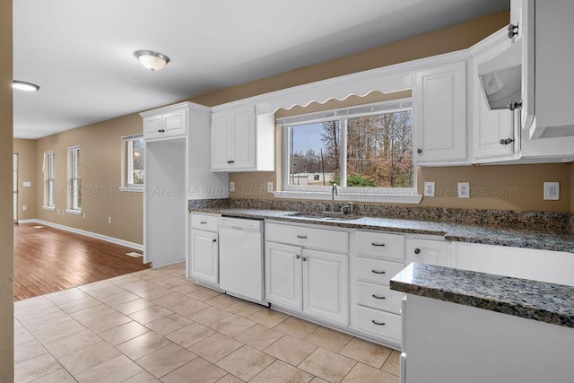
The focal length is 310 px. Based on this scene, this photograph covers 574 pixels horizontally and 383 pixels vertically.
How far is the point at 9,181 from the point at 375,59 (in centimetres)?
291

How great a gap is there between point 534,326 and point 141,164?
6.22 metres

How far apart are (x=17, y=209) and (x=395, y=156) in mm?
10556

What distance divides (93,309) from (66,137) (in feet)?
21.0

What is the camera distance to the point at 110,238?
249 inches

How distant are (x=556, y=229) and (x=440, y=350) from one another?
2.00 m

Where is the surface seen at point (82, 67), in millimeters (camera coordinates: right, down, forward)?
(-2295, -1392, 3516)

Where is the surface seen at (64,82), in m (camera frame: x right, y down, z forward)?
(-2.89, -1.41, 4.06)

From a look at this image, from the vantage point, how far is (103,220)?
21.4 feet

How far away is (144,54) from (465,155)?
3.00 m

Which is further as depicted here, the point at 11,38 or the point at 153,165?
the point at 153,165

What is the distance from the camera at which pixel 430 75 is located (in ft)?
7.81

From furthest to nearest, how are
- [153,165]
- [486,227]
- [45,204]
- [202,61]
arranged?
[45,204] > [153,165] > [202,61] > [486,227]

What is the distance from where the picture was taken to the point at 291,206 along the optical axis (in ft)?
11.6

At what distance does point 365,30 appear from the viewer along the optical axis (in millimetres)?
2666

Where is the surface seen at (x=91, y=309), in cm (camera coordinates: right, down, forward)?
(-191, 115, 304)

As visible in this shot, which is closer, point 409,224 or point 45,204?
point 409,224

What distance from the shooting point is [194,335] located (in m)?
2.55

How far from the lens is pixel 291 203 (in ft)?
11.7

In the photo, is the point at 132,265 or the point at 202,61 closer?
the point at 202,61

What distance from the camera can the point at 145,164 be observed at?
438 centimetres

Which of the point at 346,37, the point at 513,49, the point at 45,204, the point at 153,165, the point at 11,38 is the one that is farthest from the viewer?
the point at 45,204

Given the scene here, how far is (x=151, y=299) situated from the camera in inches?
130
